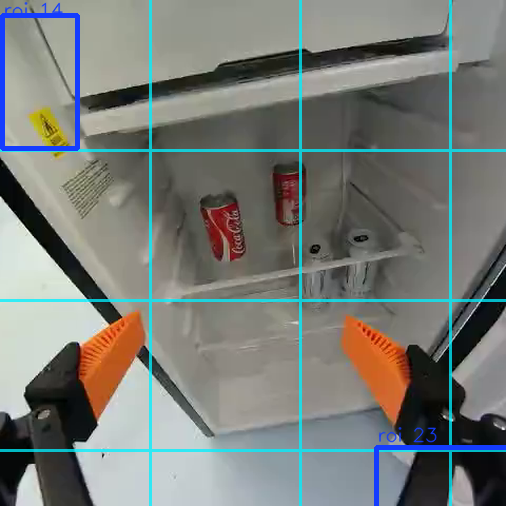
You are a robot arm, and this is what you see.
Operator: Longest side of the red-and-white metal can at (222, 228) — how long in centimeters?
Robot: 11.0
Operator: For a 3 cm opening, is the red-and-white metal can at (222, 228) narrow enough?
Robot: No
